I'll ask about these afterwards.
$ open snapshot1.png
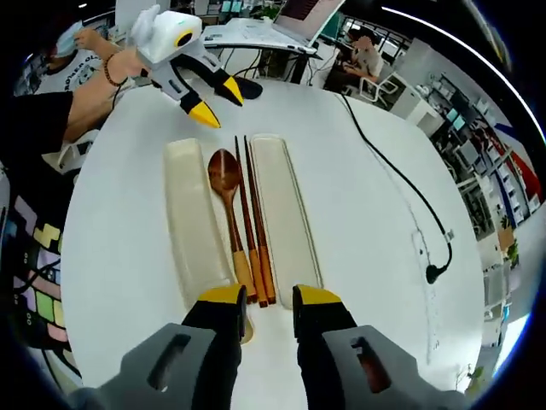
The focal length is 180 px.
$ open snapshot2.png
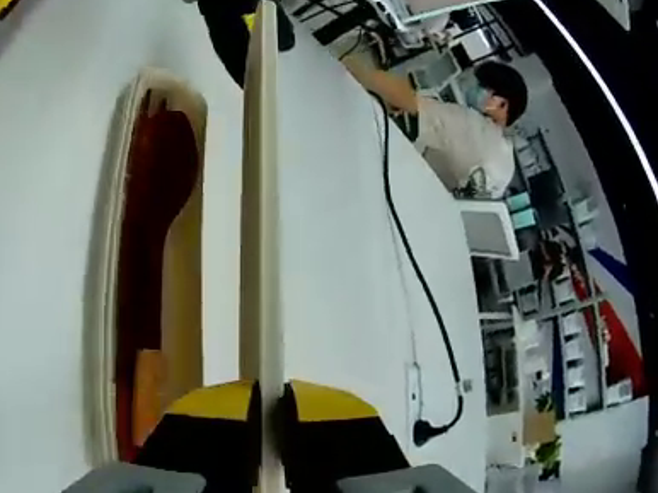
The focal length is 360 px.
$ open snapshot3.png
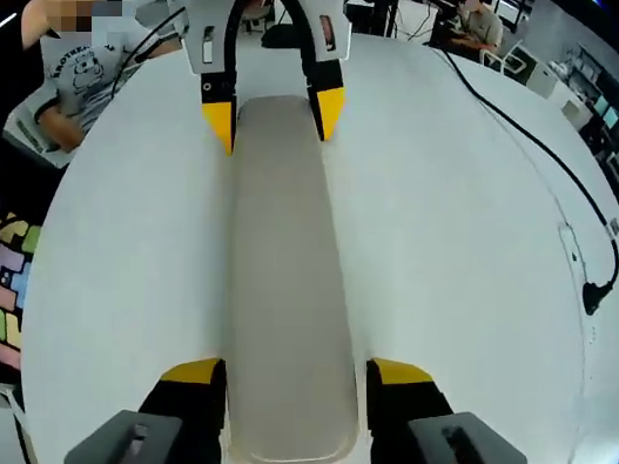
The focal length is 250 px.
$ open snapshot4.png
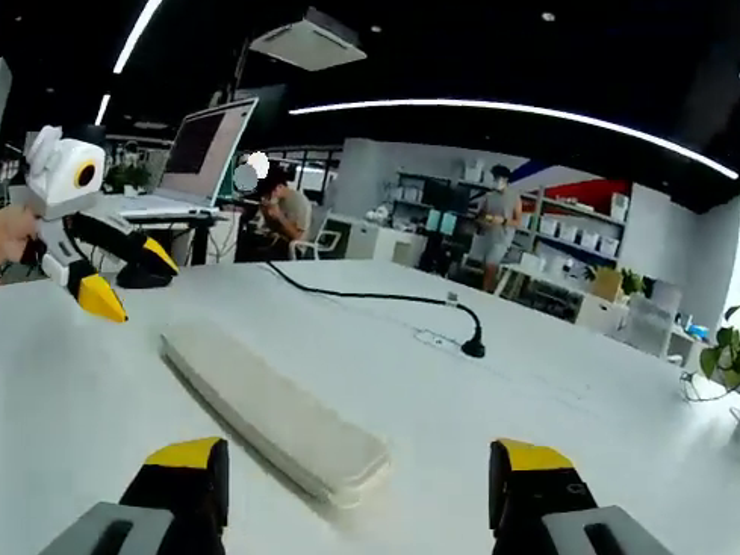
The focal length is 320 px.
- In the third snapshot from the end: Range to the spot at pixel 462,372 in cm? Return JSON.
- {"answer_cm": 68.2}
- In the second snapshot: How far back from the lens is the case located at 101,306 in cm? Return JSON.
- {"answer_cm": 14.5}
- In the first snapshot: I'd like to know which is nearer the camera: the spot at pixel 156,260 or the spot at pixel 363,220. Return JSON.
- {"answer": "spot at pixel 156,260"}
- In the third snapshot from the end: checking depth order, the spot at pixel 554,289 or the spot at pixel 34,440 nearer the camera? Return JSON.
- {"answer": "spot at pixel 34,440"}
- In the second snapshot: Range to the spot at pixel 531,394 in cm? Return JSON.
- {"answer_cm": 230.4}
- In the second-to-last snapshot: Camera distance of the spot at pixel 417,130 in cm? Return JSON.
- {"answer_cm": 21.0}
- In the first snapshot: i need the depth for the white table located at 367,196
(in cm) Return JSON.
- {"answer_cm": 26.6}
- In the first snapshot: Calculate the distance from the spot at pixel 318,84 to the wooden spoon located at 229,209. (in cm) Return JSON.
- {"answer_cm": 201.1}
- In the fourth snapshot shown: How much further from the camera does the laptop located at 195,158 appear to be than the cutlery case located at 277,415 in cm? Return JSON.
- {"answer_cm": 43.1}
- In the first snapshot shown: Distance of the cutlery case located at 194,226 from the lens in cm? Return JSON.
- {"answer_cm": 18.5}
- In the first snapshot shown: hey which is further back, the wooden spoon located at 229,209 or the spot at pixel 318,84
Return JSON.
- {"answer": "spot at pixel 318,84"}
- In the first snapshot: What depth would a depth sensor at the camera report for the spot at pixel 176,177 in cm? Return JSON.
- {"answer_cm": 20.7}
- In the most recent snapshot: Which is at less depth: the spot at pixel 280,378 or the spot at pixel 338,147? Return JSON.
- {"answer": "spot at pixel 280,378"}
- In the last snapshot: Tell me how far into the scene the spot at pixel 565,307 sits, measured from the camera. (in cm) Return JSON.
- {"answer_cm": 275.3}
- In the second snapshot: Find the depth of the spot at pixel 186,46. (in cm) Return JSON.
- {"answer_cm": 23.7}
